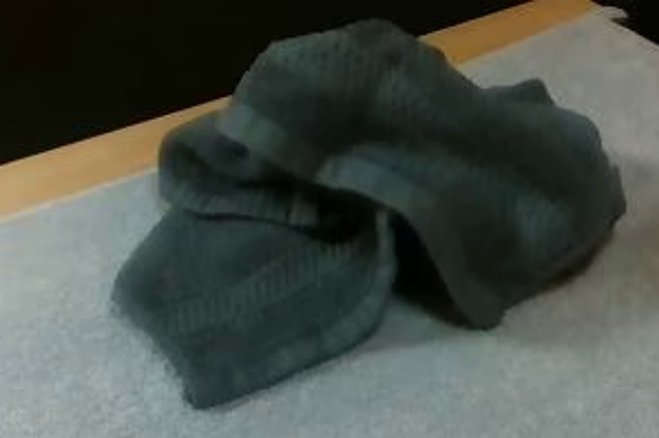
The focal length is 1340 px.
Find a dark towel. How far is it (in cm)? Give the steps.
Position in the image: (350, 142)
Endpoints: (133, 255), (591, 126)
Size in pixels = sqrt((591 - 133)^2 + (255 - 126)^2) = 476 px
Real size ≈ 25.1 cm
Distance = focal length * real size / size in pixels = 1340 * 25.1 / 476 = 70.7 cm
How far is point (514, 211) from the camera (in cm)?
68.8
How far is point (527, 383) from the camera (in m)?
0.66
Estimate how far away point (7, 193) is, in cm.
78.4
